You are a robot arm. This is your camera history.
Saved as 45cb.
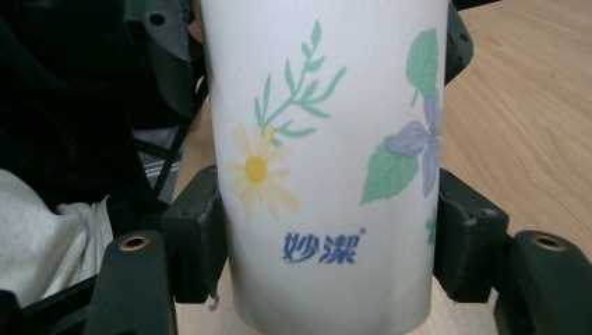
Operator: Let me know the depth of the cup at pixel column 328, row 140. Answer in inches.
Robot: Around 2.4 in
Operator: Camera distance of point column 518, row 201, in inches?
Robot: Around 8.8 in
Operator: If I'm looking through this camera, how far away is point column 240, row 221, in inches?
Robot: Around 2.9 in
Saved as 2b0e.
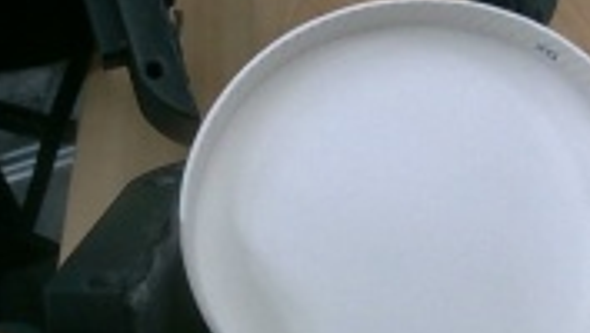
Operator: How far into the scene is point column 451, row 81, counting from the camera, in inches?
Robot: Around 3.5 in
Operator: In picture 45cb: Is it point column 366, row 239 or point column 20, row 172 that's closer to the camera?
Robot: Point column 366, row 239
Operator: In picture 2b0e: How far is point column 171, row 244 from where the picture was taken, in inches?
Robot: Around 3.2 in
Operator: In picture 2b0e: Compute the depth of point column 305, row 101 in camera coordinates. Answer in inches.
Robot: Around 3.5 in
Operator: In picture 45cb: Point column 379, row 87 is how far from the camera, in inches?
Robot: Around 2.3 in
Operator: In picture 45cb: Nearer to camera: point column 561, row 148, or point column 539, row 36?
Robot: Point column 561, row 148
